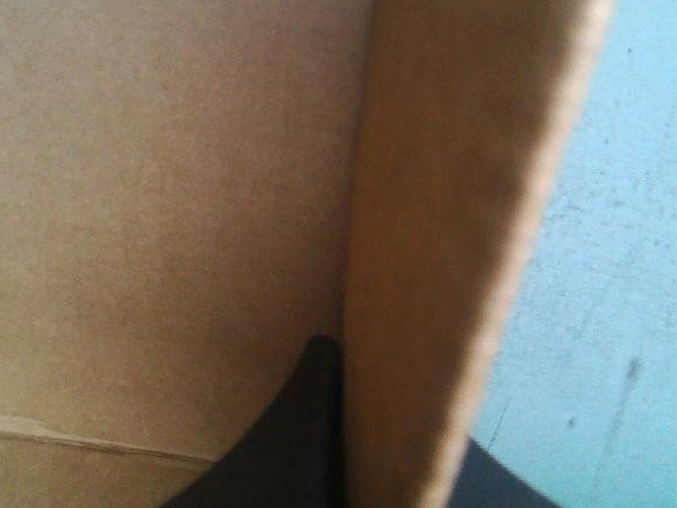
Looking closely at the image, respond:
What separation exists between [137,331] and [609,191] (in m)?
0.217

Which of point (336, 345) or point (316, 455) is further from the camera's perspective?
point (336, 345)

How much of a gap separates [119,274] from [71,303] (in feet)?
0.044

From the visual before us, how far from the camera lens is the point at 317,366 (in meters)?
0.103

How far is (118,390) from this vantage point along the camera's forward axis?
0.147 metres

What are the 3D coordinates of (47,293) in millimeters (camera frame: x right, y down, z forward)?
(-68, 9, 139)

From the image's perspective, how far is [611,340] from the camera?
271mm

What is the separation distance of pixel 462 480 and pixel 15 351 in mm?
117

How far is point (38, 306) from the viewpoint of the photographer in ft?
0.460

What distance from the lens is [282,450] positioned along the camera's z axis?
79mm

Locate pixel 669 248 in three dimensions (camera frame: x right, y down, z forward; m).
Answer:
(0.153, -0.003, 0.270)

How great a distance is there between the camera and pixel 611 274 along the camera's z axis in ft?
0.884

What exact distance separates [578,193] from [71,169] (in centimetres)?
21.7

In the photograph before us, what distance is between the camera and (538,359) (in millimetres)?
270

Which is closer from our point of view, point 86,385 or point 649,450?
point 86,385

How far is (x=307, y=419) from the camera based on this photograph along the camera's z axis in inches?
3.42

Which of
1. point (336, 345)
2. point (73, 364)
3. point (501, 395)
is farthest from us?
point (501, 395)

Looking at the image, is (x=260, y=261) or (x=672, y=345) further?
(x=672, y=345)

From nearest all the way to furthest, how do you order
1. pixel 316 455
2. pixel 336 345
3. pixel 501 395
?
pixel 316 455
pixel 336 345
pixel 501 395

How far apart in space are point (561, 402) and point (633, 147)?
0.399ft

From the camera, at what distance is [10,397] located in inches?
5.78

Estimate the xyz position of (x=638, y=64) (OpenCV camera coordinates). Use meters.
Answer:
(0.137, -0.087, 0.264)

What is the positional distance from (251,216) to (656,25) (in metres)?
0.229
